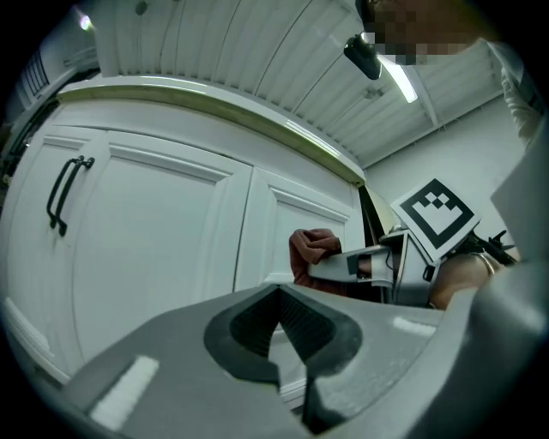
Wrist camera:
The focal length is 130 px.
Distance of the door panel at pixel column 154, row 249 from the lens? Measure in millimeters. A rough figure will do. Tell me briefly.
128 millimeters from the camera.
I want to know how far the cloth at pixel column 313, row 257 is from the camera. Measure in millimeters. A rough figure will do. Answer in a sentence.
I'd say 143 millimeters.
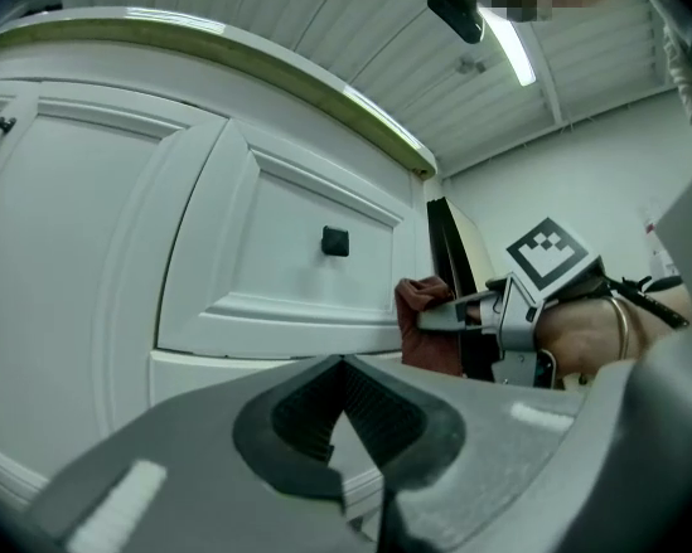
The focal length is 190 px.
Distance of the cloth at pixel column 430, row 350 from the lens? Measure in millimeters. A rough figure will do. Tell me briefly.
210 millimeters from the camera.
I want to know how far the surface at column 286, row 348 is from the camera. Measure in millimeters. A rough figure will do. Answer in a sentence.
I'd say 162 millimeters.
